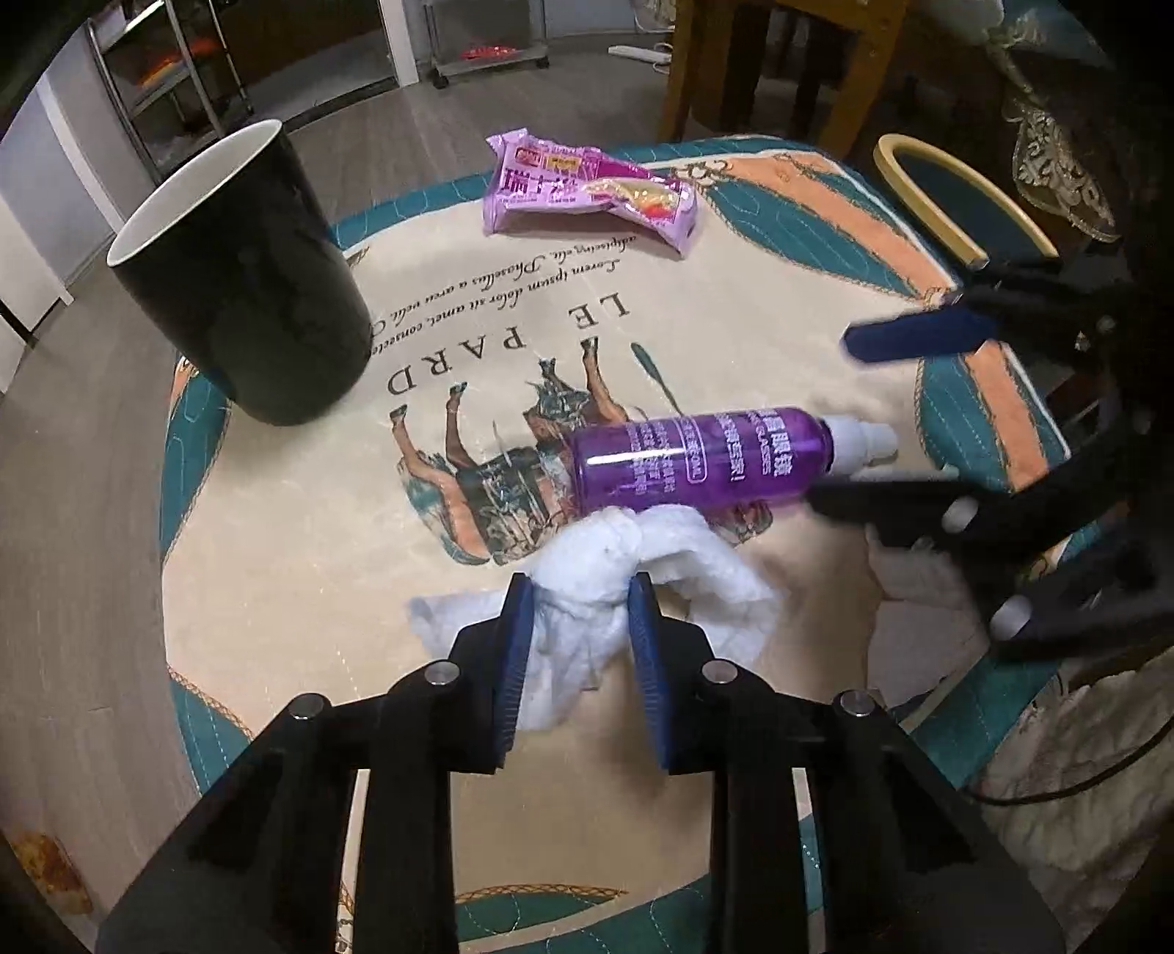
Q: In 'the purple wrapper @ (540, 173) is ___ the camera than the white tissue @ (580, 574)', which phrase, farther from or closer to, would make the sentence wrong?
A) farther from B) closer to
A: B)
Q: If the picture were mirrored top-to-bottom, would the purple bottle @ (706, 461) then sit nearer the bottom edge than the purple wrapper?
A) yes B) no
A: B)
Q: Tearing strips off a print of this image starting at its top, which of the purple wrapper or the white tissue is torn away first?
A) the white tissue B) the purple wrapper
A: B)
Q: If the purple bottle @ (706, 461) gets picked up only if it is not farther from the camera than the purple wrapper, does the purple bottle @ (706, 461) get picked up?
A) no B) yes
A: B)
